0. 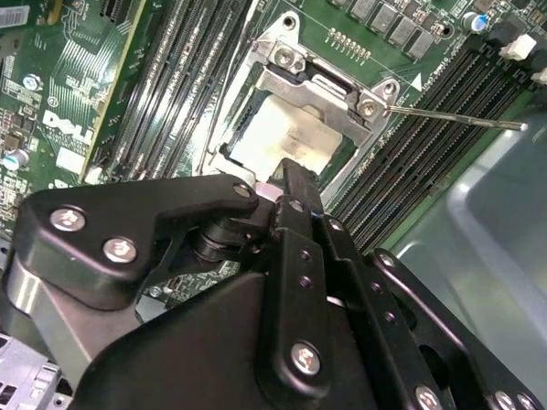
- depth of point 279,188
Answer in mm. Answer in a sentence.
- In camera coordinates, point 279,188 has a depth of 142 millimetres.
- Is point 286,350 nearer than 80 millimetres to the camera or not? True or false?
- true
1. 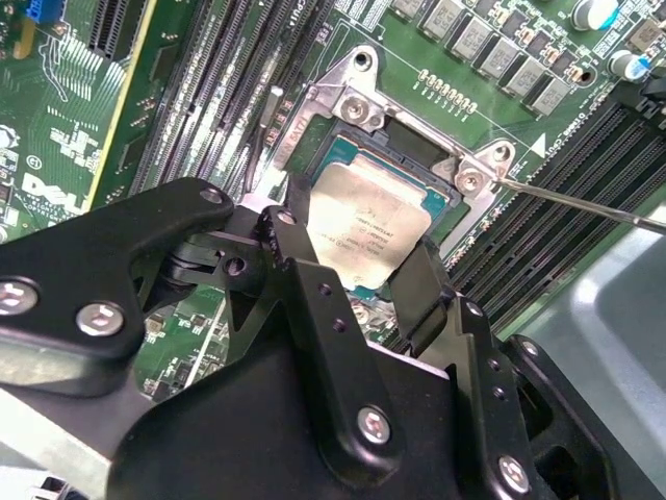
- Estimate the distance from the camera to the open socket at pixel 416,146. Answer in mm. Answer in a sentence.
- The depth of the open socket at pixel 416,146 is 140 millimetres.
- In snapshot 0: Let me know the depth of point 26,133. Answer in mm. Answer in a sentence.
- Point 26,133 lies at roughly 186 millimetres from the camera.
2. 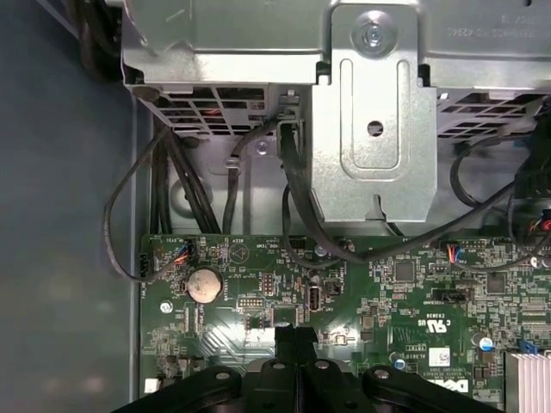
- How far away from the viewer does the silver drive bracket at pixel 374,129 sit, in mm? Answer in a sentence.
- The silver drive bracket at pixel 374,129 is at a depth of 133 millimetres.
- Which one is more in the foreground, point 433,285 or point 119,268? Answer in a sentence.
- Out of point 433,285 and point 119,268, closest to the camera is point 119,268.
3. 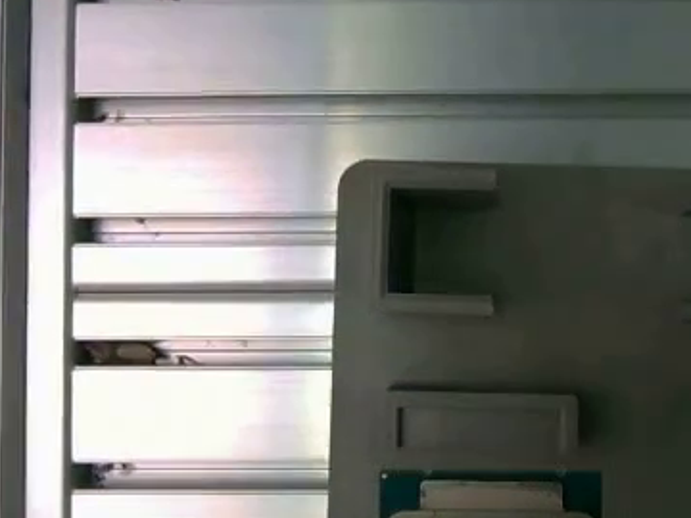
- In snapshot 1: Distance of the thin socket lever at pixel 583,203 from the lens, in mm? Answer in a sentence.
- Judging by eye, the thin socket lever at pixel 583,203 is 146 millimetres from the camera.
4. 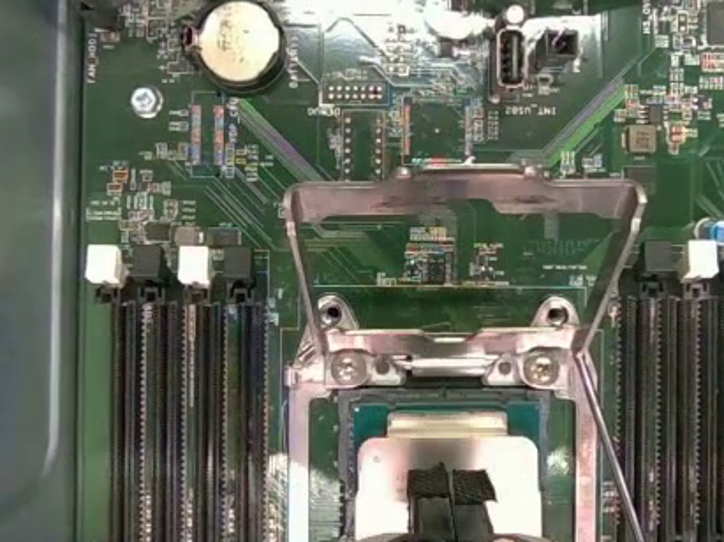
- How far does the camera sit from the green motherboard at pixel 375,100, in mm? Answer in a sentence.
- Measured from the camera, the green motherboard at pixel 375,100 is 175 millimetres away.
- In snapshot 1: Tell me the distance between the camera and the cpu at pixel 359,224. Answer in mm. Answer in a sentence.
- The range from the camera to the cpu at pixel 359,224 is 146 millimetres.
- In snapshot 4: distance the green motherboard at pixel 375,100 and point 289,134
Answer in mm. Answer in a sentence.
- The green motherboard at pixel 375,100 and point 289,134 sit about 23 millimetres from each other.
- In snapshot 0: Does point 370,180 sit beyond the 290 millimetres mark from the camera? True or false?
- false
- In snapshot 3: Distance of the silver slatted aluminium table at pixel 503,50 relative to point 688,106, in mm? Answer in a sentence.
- The Euclidean distance from point 688,106 to the silver slatted aluminium table at pixel 503,50 measures 63 millimetres.
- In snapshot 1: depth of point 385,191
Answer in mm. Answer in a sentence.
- The scene depth at point 385,191 is 139 millimetres.
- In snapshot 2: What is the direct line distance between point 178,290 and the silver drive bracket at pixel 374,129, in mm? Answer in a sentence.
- As the crow flies, point 178,290 to the silver drive bracket at pixel 374,129 is 150 millimetres.
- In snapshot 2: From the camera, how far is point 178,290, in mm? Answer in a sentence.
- Point 178,290 appears at a camera distance of 211 millimetres.
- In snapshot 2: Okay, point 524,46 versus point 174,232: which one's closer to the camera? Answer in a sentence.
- For point 524,46 versus point 174,232, closer to the camera is point 524,46.
